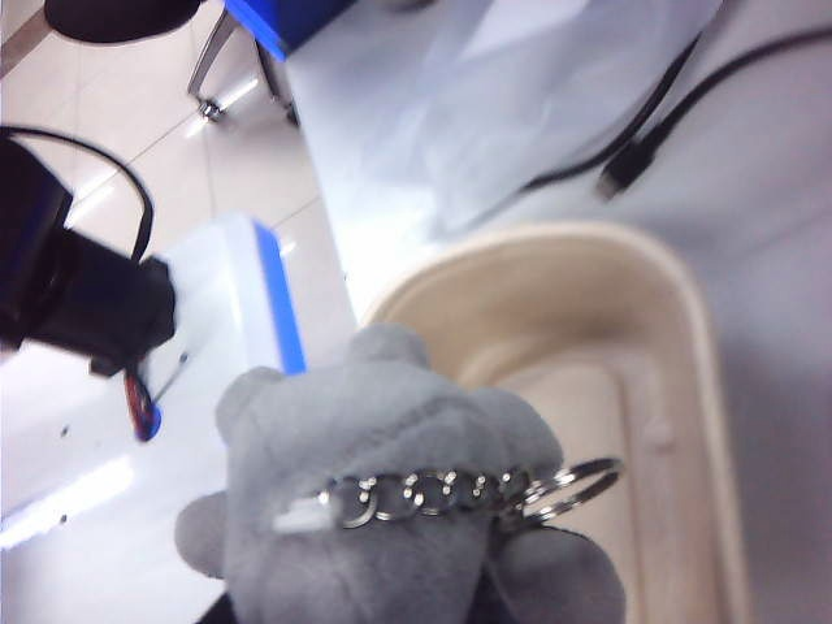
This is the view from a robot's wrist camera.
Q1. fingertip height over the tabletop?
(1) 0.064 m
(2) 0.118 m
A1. (2) 0.118 m

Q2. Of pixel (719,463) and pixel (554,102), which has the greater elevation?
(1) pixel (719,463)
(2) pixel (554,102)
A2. (1) pixel (719,463)

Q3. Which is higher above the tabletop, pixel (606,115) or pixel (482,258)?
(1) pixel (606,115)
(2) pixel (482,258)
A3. (2) pixel (482,258)

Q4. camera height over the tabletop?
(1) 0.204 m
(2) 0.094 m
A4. (1) 0.204 m

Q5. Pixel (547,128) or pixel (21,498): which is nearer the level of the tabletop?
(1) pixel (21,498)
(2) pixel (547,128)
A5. (1) pixel (21,498)

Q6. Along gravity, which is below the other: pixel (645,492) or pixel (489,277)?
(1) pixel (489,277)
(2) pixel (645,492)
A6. (2) pixel (645,492)

